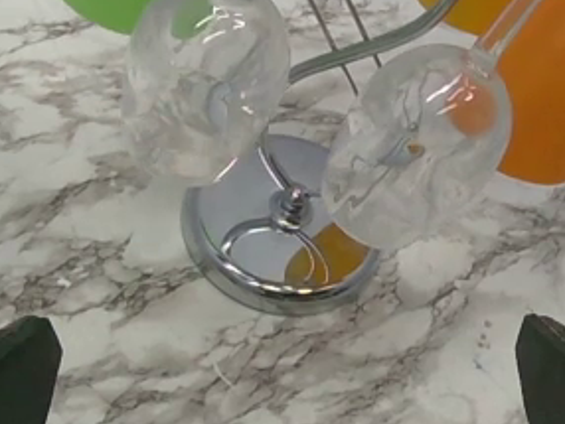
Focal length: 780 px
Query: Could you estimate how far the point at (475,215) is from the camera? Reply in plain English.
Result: The depth is 61.8 centimeters.
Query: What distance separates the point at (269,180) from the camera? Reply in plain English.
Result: It's 56.8 centimeters away.
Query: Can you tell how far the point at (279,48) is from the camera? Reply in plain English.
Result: That's 34.5 centimeters.
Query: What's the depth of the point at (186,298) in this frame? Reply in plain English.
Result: Roughly 52.1 centimeters from the viewpoint.
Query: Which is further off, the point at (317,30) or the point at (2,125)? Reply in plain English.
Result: I'd go with the point at (317,30).
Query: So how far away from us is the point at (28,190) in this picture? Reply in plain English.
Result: About 54.5 centimeters from the camera.
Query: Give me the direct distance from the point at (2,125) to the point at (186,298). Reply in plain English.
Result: roughly 19.0 centimeters
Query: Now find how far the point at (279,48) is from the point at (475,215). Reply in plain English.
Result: Roughly 32.4 centimeters.
